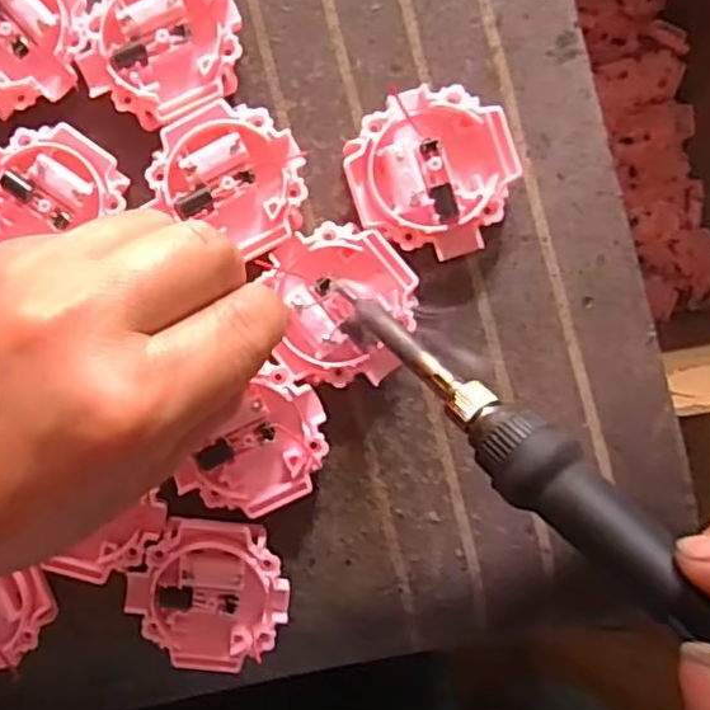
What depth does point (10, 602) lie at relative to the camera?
23.7 centimetres

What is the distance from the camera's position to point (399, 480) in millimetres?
265

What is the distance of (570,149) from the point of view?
10.38 inches

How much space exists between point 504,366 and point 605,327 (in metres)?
0.04

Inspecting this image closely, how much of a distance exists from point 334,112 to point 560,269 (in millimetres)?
94

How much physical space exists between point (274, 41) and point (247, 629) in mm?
206

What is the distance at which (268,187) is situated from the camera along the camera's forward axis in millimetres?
247

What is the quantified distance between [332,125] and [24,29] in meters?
0.11

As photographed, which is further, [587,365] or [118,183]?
[587,365]

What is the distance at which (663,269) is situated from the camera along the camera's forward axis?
90.5 cm

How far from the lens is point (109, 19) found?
22.9 centimetres

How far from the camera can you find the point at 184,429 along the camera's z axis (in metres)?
0.17

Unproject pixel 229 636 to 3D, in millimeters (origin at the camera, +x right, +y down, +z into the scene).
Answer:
(-46, 98, 254)

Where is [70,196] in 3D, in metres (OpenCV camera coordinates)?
(-0.098, -0.055, 0.231)

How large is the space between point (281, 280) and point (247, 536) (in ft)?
0.29

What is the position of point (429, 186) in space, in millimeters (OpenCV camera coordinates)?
(21, -56, 247)

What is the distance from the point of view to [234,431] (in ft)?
0.79

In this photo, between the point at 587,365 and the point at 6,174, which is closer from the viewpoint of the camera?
the point at 6,174

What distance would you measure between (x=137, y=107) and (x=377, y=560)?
0.18 meters

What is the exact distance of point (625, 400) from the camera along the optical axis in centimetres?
27.2
